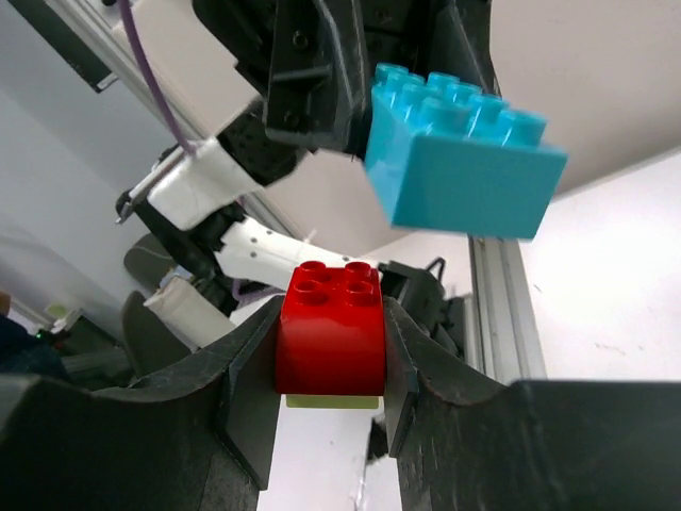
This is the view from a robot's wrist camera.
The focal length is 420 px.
which one is more distant the point at (544, 81) or the point at (178, 317)
the point at (178, 317)

So which is further, the point at (613, 259) or the point at (108, 226)?
the point at (108, 226)

Give me the direct distance from the point at (178, 317) to the point at (265, 87). In cm, please.
64.1 cm

Estimate the true distance between the point at (94, 112) and the point at (551, 56). In cm, please.
256.6 cm

